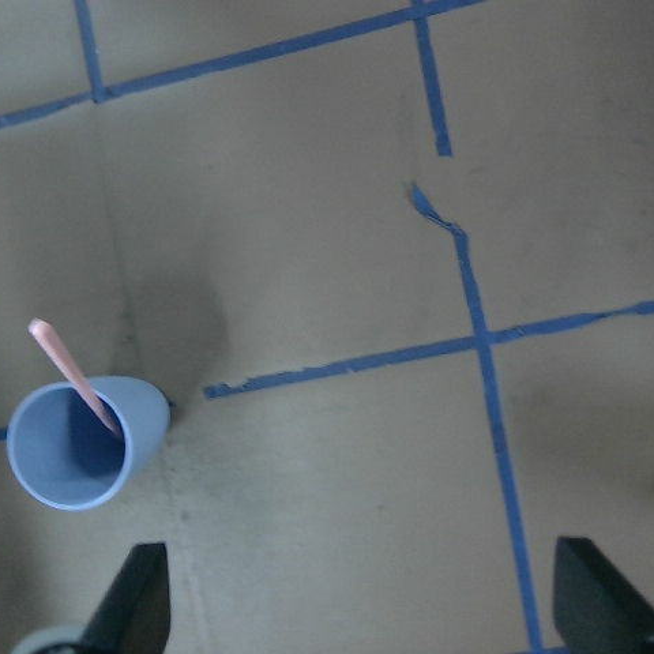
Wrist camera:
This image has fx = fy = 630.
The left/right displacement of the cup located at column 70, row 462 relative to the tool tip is 18 centimeters left.
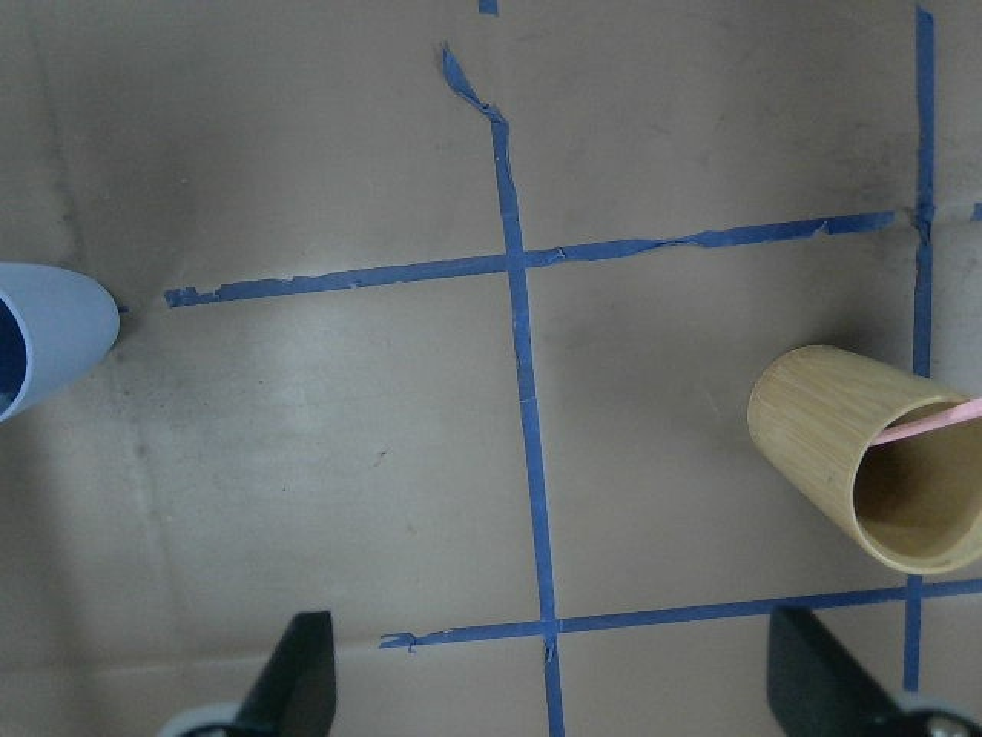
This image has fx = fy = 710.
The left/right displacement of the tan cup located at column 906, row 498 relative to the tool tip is 20 centimeters right.
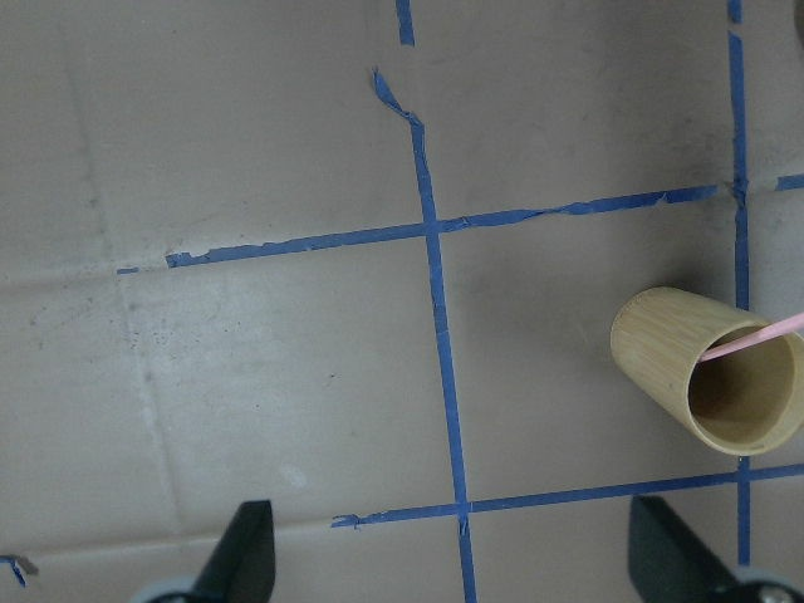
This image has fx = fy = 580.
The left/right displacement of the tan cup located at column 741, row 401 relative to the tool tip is 22 centimeters right.
